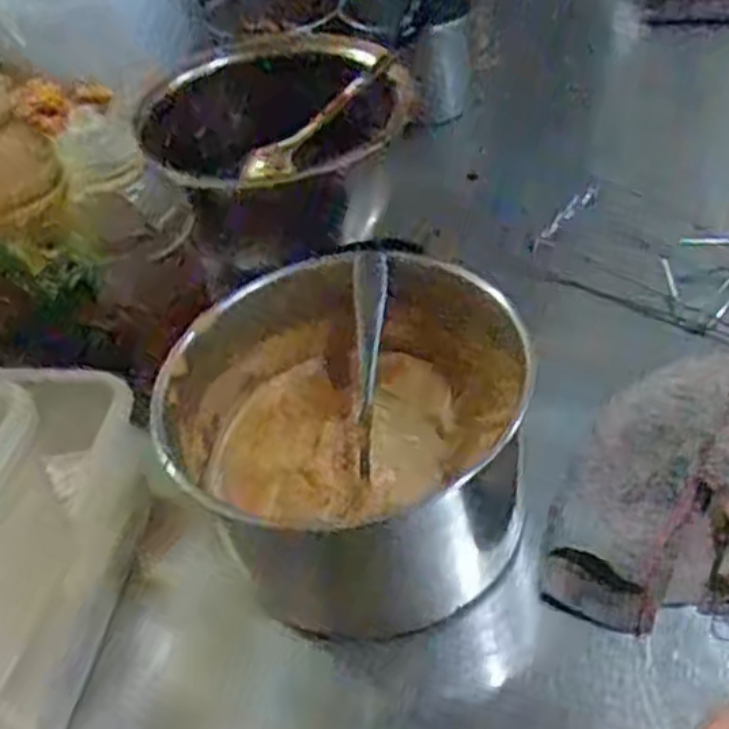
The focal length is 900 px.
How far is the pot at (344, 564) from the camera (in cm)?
52.1
